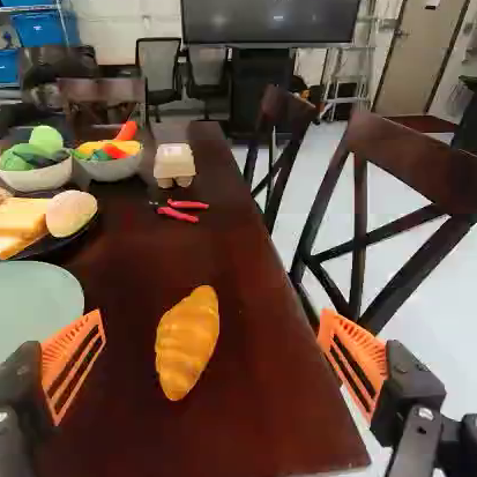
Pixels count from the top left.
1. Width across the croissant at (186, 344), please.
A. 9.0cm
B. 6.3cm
B
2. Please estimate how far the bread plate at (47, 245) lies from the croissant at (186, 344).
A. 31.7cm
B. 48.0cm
A
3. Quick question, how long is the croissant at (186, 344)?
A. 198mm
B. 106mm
B
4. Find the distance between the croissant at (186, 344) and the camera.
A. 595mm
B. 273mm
B
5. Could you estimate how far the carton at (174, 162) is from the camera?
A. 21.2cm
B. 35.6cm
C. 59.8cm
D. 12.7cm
C
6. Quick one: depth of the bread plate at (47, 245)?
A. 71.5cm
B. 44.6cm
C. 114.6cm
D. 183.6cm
B
